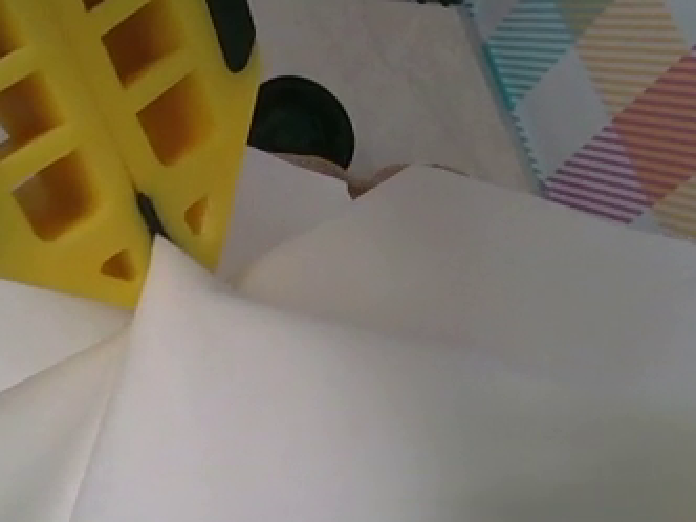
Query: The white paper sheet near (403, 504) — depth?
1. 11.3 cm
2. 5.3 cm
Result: 1
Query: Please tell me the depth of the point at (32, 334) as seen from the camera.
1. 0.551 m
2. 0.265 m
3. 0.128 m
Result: 3
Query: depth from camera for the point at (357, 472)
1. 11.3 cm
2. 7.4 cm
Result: 1
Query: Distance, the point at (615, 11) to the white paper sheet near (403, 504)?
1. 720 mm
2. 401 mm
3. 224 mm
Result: 1
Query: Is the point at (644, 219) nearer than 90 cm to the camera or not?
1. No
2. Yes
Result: 2
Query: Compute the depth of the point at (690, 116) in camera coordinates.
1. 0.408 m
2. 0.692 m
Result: 2
